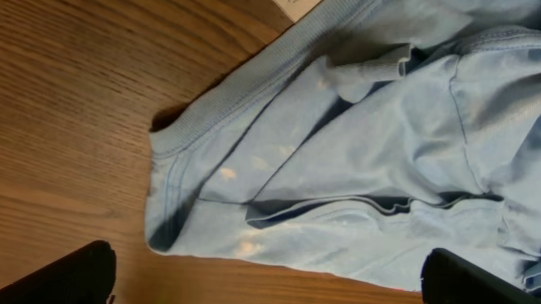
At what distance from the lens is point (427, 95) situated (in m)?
0.18

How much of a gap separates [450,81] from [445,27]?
0.095 feet

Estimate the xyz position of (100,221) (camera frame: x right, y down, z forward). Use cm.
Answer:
(-12.3, 5.0, 23.6)

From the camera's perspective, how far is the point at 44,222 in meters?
0.23

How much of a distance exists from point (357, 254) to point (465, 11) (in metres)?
0.20

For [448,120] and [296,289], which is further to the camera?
[296,289]

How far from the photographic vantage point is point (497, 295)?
2.64 inches

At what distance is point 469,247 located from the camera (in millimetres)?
289

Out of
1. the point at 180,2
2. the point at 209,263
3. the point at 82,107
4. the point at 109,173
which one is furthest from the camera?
the point at 209,263

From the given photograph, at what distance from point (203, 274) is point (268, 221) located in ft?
0.32

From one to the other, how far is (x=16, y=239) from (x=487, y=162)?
0.34m

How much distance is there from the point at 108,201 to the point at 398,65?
201mm

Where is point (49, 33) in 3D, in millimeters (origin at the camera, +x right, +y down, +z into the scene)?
(-107, -58, 156)

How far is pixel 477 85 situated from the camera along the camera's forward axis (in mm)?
175

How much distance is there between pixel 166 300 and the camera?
0.31m

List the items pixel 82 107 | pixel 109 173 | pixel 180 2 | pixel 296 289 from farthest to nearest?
1. pixel 296 289
2. pixel 109 173
3. pixel 82 107
4. pixel 180 2

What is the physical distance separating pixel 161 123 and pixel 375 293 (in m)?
0.28

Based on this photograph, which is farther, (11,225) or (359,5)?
(11,225)

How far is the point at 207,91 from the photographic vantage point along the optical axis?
183 millimetres

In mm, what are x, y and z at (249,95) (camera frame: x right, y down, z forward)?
(-12, -32, 184)

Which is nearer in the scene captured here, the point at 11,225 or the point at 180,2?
the point at 180,2

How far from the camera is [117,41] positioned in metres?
0.16

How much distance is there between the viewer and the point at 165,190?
0.22 meters
